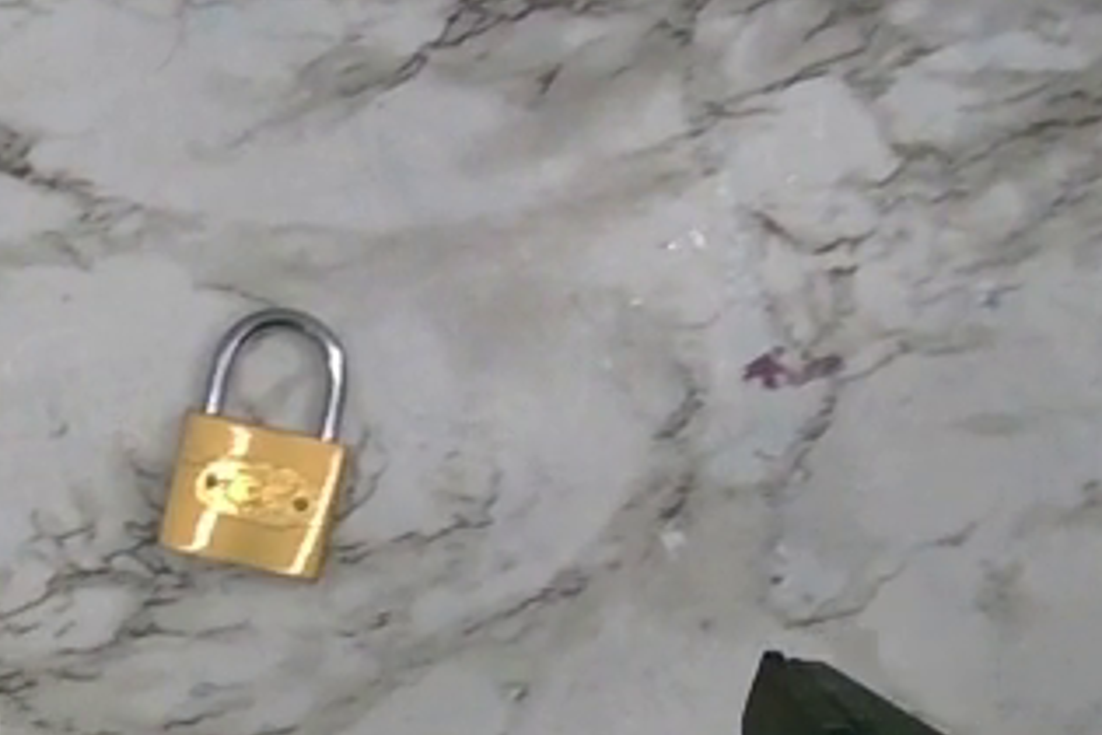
[request] Would panning the wrist camera slightly left bring the brass padlock nearer the image centre?
[reply] yes
[request] If this photo were cropped to just its left half, would most of the brass padlock survive the crop?
[reply] yes
